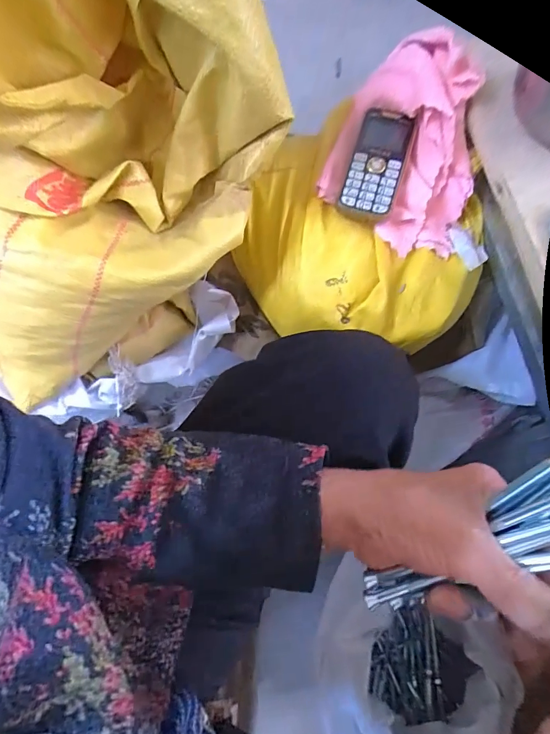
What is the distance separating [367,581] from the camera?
0.240 m

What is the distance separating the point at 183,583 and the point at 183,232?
29.7cm

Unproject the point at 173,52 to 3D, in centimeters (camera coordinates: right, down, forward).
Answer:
(-9.3, -28.7, 35.7)

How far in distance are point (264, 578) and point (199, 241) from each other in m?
0.281

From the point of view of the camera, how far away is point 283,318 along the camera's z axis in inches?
17.58

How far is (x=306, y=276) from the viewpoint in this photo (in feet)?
1.368

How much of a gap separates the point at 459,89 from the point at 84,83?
1.241 feet

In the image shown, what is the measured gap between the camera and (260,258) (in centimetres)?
45.1

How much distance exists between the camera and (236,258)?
442mm

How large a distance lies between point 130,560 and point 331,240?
0.346m

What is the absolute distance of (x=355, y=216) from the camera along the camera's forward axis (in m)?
0.411

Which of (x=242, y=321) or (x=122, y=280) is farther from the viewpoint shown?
(x=242, y=321)

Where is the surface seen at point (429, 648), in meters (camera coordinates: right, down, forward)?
(0.240, 0.436, 0.607)

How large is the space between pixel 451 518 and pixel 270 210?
0.377 meters

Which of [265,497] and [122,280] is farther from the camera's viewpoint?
[122,280]

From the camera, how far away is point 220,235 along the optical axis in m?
0.366

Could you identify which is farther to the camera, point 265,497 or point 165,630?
point 165,630

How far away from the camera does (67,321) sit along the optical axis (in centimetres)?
37.1

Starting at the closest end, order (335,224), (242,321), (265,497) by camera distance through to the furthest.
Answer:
(265,497)
(335,224)
(242,321)

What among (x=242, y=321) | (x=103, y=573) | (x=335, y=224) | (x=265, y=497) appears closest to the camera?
(x=265, y=497)

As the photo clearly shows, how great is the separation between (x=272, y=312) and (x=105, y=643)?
0.337 meters

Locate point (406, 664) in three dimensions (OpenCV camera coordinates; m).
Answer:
(0.204, 0.459, 0.604)

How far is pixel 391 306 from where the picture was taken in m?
0.413
